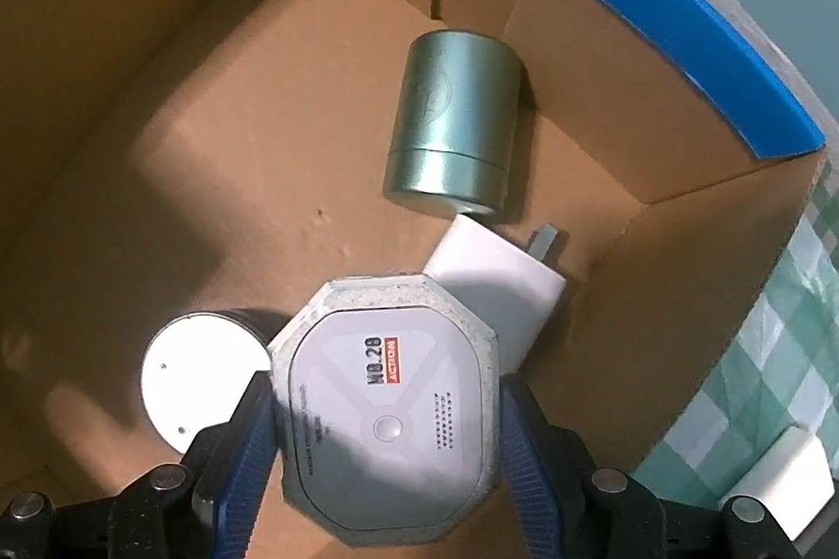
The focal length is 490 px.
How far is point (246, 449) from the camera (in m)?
0.086
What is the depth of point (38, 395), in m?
0.201
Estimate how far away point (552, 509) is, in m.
0.070
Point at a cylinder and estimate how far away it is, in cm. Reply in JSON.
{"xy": [457, 102], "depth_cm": 16.0}
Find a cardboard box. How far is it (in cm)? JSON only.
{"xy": [85, 163], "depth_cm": 20.5}
